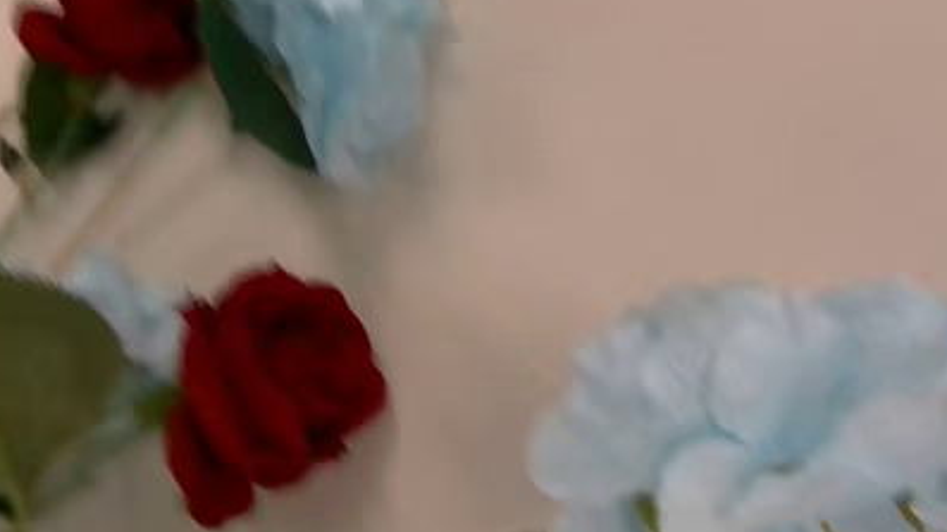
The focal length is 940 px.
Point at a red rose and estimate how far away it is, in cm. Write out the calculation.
Location: (273, 380)
Endpoints: (166, 435), (365, 332)
Size in pixels = √((365 − 166)² + (435 − 332)²) = 224 px
Physical size ≈ 8.0 cm
Depth = focal length × physical size / size in pixels = 940 × 8.0 / 224 = 33.6 cm
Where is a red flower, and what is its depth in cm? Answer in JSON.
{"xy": [106, 15], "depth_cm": 43.9}
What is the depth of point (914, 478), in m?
0.184
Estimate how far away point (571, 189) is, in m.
0.353
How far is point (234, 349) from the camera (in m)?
0.307
